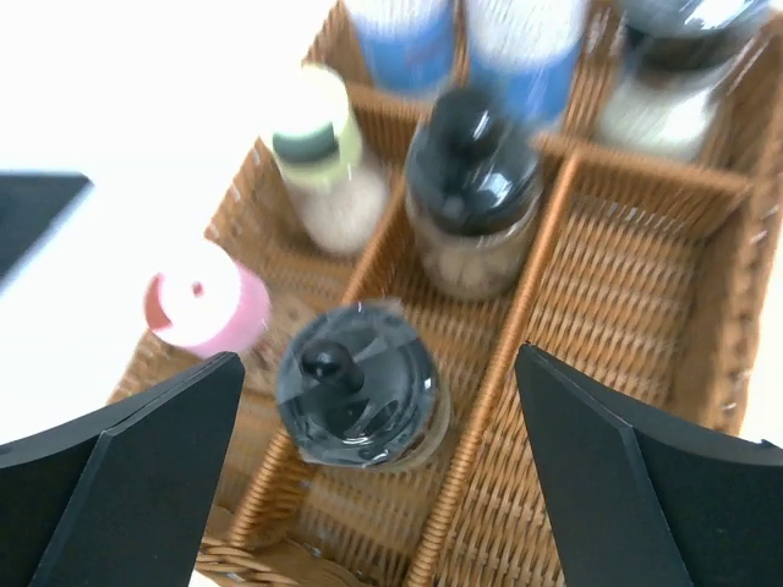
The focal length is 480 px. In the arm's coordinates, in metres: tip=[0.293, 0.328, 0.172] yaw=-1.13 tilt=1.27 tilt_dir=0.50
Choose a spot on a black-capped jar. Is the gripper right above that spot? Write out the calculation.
Black-capped jar: at (471, 165)
Going straight down, the gripper lands at: (395, 381)
Gap right in the picture ≈ 0.035 m
Gap up in the picture ≈ 0.084 m
Picture right, in the arm's axes = (cos(yaw), sin(yaw)) = (cos(-1.13), sin(-1.13)) = (0.427, -0.904)
Picture up, in the arm's axes = (-sin(yaw), cos(yaw)) = (0.904, 0.427)
Move = gap right × picture right + gap up × picture up = 0.035 × (0.427, -0.904) + 0.084 × (0.904, 0.427) = (0.091, 0.004) m
New position = tip + move = (0.293, 0.328) + (0.091, 0.004) = (0.384, 0.332) m
Length of the move = √(0.091² + 0.004²) = 0.091 m
Lined up (within 0.02 m)? 0.091 ≥ 0.02, so no
